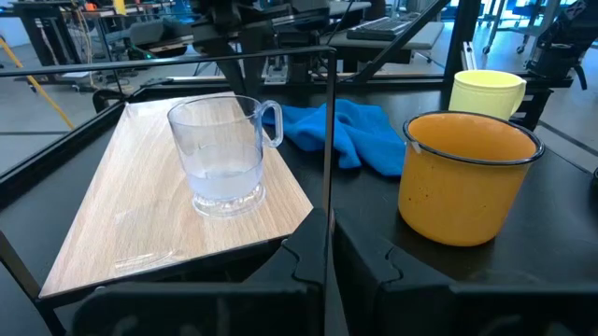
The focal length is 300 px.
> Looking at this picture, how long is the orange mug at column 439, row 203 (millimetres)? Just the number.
135
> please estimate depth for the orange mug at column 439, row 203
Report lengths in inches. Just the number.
10.6
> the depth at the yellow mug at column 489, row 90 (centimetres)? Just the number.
41.2
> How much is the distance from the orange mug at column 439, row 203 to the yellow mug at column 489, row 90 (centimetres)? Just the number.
24.2
